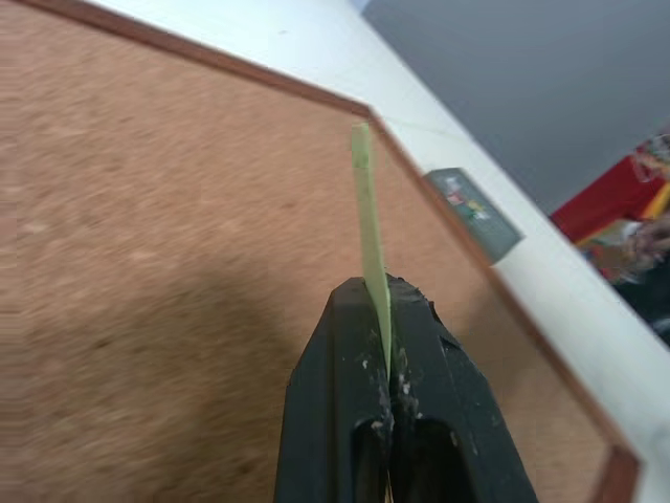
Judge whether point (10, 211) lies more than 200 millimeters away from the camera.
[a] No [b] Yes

[a] No

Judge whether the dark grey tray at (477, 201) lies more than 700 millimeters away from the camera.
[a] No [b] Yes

[a] No

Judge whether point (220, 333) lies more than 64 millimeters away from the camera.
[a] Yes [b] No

[a] Yes

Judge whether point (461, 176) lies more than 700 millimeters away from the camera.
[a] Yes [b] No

[b] No

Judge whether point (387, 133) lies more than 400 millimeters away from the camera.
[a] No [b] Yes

[a] No

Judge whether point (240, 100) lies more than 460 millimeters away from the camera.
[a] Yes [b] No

[b] No

